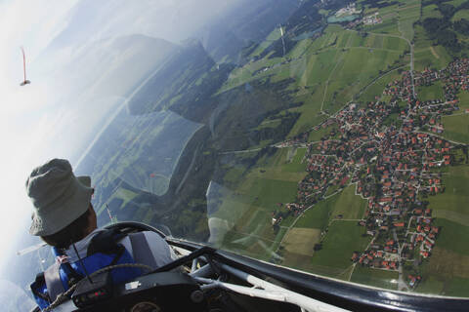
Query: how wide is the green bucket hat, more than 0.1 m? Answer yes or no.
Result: yes
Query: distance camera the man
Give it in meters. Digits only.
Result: 1.40
